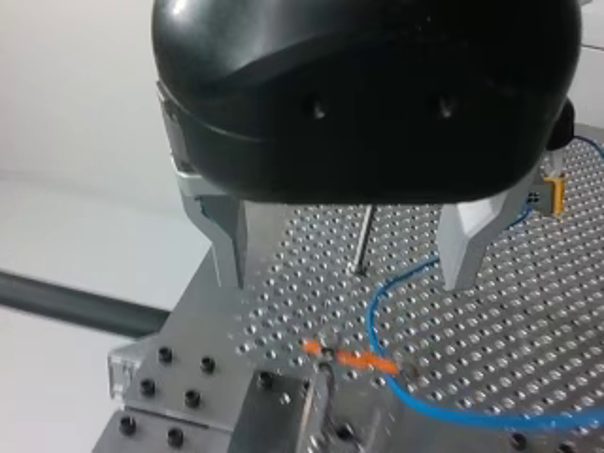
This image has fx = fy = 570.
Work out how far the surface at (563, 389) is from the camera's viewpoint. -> 0.42m.
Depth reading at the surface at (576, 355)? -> 0.45m.
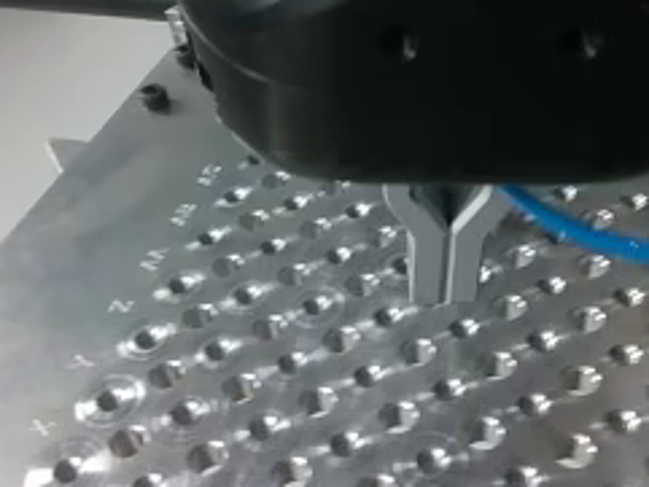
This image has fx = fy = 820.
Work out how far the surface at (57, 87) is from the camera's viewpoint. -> 1.67m.
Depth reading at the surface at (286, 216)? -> 0.25m.
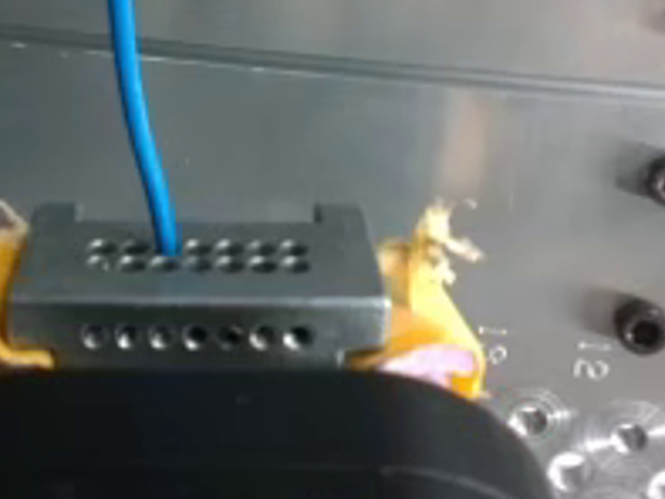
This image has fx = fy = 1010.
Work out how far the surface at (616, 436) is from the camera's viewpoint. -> 0.22m.
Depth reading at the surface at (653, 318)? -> 0.21m.
